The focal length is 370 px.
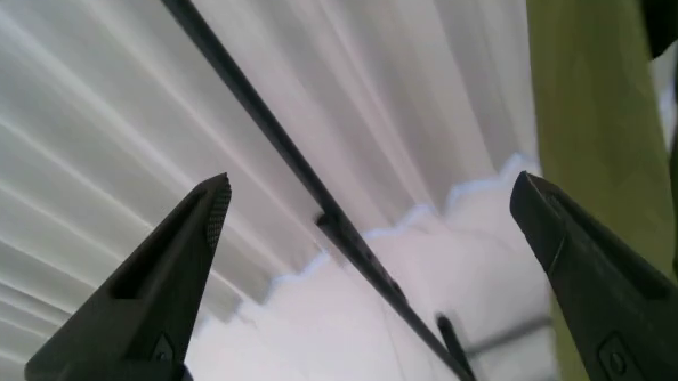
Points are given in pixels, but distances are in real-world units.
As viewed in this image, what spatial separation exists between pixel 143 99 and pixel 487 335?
112.3 centimetres

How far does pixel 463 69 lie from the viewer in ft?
3.423

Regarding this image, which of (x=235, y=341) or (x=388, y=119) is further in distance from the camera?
(x=235, y=341)

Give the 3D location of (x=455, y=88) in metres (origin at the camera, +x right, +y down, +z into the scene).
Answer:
(0.344, -0.299, 1.083)

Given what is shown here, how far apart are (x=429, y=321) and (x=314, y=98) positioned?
750mm

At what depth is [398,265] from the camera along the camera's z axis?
131.2cm

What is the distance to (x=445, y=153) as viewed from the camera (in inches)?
50.20

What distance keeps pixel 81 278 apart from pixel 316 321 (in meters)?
0.830

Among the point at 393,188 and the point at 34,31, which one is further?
the point at 393,188

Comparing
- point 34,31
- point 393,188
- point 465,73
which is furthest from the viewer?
point 393,188

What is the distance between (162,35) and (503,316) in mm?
1149

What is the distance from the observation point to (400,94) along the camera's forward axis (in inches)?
43.24

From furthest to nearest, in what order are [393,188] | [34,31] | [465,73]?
[393,188] > [465,73] > [34,31]

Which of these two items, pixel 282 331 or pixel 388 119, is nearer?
pixel 388 119

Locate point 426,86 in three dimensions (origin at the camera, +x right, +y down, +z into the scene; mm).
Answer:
(265, -315, 1117)

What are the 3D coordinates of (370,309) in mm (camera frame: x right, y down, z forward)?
(109, 405, 1251)

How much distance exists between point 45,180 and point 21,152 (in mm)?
97

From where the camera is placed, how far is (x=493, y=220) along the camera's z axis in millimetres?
1242

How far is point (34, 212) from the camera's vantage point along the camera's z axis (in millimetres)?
1106

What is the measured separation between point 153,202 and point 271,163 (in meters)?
0.403

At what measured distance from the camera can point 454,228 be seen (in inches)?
51.07

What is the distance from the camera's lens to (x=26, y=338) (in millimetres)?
1353

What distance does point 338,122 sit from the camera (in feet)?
3.680
